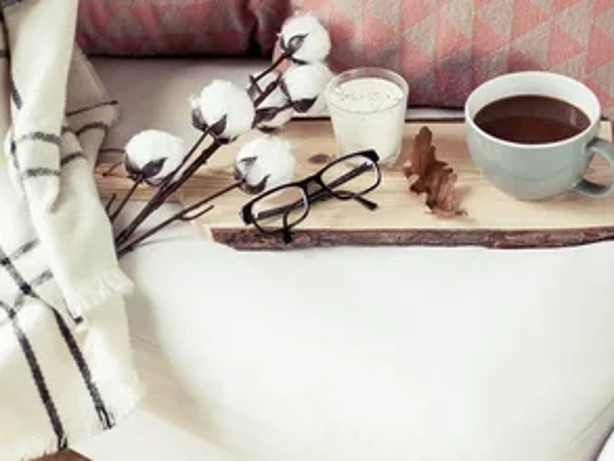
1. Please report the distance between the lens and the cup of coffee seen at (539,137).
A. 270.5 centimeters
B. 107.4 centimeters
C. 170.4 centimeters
C.
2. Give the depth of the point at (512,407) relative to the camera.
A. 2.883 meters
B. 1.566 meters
B.
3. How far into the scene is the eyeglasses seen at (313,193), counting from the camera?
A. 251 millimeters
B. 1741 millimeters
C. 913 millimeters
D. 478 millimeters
B.
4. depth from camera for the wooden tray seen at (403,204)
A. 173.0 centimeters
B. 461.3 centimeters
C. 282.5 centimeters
A.
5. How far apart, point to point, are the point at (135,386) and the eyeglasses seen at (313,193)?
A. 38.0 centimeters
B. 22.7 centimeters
B.
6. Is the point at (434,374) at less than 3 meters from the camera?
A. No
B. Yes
B.
